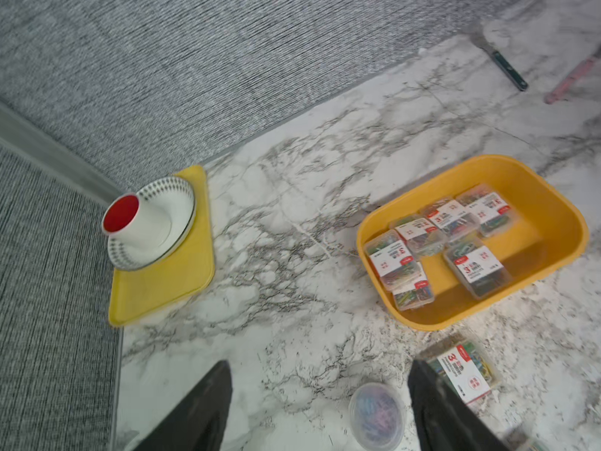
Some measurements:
As far as I can tell, the surface at column 144, row 111 is 0.554 m from the camera.
As far as I can tell, the surface at column 477, row 39 is 0.505 m from the camera.
As far as I can tell, the surface at column 362, row 117 is 0.514 m from the camera.
As far as I can tell, the surface at column 566, row 315 is 0.276 m from the camera.
As far as I can tell, the surface at column 149, row 198 is 0.586 m from the camera.
As far as I can tell, the surface at column 456, row 82 is 0.474 m from the camera.
Seen from the camera, the surface at column 129, row 375 lies at a depth of 0.434 m.
